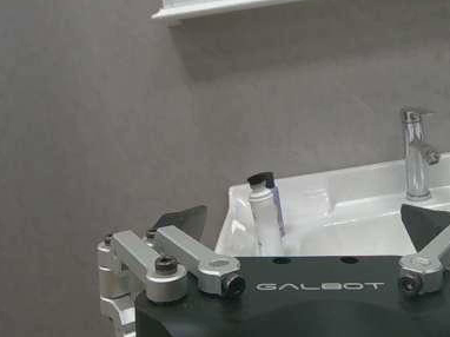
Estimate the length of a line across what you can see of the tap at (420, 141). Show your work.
True span ≈ 19.2 cm
Endpoints: (419, 109), (424, 199)
Apparent span = √((424 - 419)² + (199 - 109)²) = 90 px
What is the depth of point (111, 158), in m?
1.02
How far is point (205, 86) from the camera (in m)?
1.01
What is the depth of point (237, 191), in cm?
101.5
